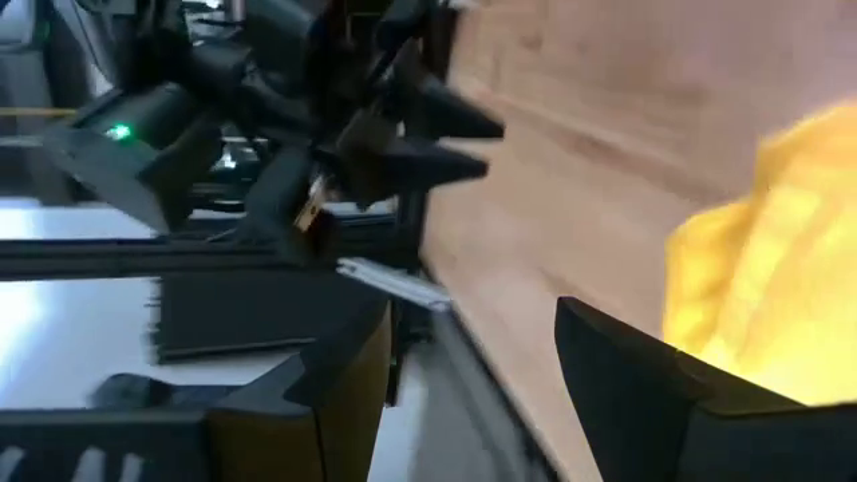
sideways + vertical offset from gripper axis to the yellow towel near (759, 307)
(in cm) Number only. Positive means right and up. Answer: [12.2, -3.1]
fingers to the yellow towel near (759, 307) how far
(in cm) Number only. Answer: 14.0
